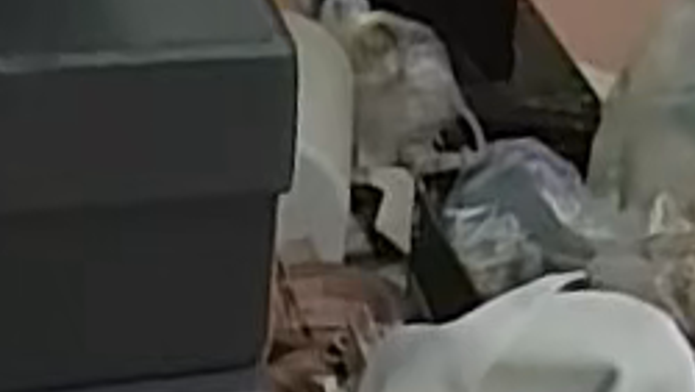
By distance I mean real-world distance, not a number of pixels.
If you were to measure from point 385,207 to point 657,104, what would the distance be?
0.793 ft

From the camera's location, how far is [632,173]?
1005mm

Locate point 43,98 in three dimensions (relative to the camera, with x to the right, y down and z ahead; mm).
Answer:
(-68, -22, 366)

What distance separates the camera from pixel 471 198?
0.975m

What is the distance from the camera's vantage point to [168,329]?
0.410m

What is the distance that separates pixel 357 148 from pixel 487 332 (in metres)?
0.431

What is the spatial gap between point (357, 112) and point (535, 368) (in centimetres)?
42.1

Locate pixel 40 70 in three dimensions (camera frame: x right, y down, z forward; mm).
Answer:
(-67, -27, 358)

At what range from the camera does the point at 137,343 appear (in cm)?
41.0

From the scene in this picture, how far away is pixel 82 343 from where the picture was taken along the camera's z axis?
15.97 inches

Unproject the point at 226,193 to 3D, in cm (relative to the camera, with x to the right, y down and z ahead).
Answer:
(-2.9, -0.1, 38.7)

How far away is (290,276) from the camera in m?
0.996

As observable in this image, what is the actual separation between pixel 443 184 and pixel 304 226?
0.294 ft

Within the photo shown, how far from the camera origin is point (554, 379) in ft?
2.502

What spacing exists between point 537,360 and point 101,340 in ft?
1.282

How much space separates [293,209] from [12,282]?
0.582m

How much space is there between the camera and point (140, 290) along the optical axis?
1.308ft

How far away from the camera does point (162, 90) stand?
14.70 inches
